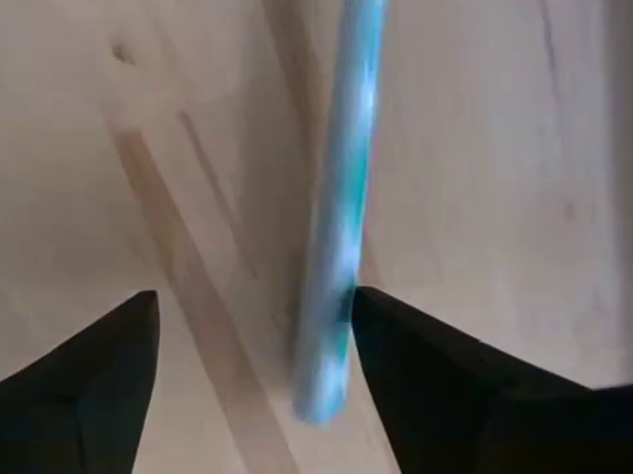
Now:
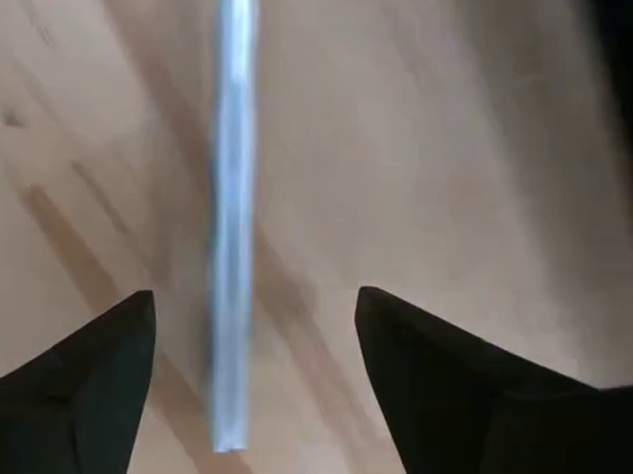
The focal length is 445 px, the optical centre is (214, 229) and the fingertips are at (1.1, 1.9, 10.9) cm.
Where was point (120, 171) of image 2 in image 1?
[227, 127]
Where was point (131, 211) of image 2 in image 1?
[230, 176]
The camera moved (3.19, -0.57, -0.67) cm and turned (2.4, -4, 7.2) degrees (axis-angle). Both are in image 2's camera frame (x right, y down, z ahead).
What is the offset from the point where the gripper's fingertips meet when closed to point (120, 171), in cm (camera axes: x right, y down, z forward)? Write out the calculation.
Same point in image 1: (227, 127)
Lens distortion: small
Without the rotation = (227, 127) rotated by (-2.4, 4, -7.2) degrees = (246, 143)
Parallax in x = 246 - 120 = 126 px
Pixels from centre = 246 - 214 = 32 px
Depth = (focal length * move right - pixels from centre * move ahead) / parallax = (445 * 3.19 - 32 * (-0.67)) / 126 = (1419.55 - (-21.44)) / 126 = 1440.99 / 126 = 11.4 cm
Right of the camera = (x - centre x) * depth / focal length = (120 - 214) * 11.4 / 445 = -2.4 cm
Down from the camera = (y - centre y) * depth / focal length = (171 - 229) * 11.4 / 445 = -1.5 cm
From the fingertips = (right, down, depth) - fingertips = (-2.4, -1.5, 11.4) - (1.1, 1.9, 10.9) = (-3.5, -3.4, 0.5) cm
Would closing now pinch that exact spot? no
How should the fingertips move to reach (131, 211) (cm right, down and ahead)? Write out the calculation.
Same point in image 1: (230, 176)
Lens distortion: small
Without the rotation = (230, 176) rotated by (-2.4, 4, -7.2) degrees = (255, 191)
Parallax in x = 255 - 131 = 124 px
Pixels from centre = 255 - 214 = 41 px
Depth = (focal length * move right - pixels from centre * move ahead) / parallax = (445 * 3.19 - 41 * (-0.67)) / 124 = (1419.55 - (-27.47)) / 124 = 1447.02 / 124 = 11.7 cm
Right of the camera = (x - centre x) * depth / focal length = (131 - 214) * 11.7 / 445 = -2.2 cm
Down from the camera = (y - centre y) * depth / focal length = (211 - 229) * 11.7 / 445 = -0.5 cm
From the fingertips = (right, down, depth) - fingertips = (-2.2, -0.5, 11.7) - (1.1, 1.9, 10.9) = (-3.3, -2.4, 0.8) cm
Would closing now pinch that exact spot? no
